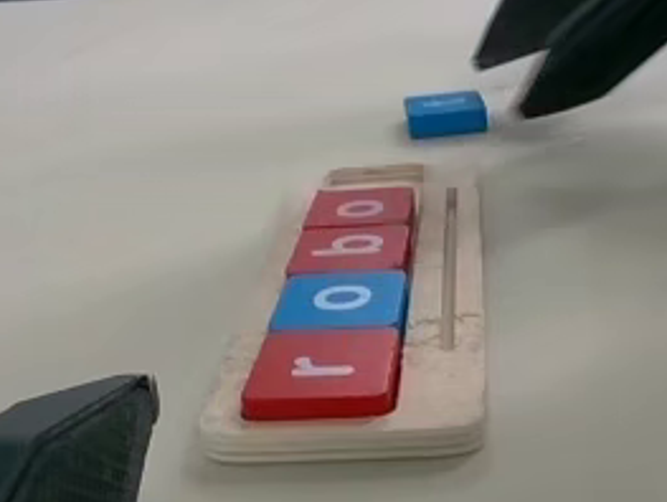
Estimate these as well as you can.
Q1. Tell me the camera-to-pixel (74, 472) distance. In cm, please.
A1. 8.1 cm

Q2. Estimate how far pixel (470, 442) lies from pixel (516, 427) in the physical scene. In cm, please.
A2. 1.4 cm

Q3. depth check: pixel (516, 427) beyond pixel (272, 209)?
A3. no

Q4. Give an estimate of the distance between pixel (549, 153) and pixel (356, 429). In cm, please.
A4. 19.5 cm

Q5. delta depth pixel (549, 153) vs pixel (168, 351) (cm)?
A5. 9.7 cm

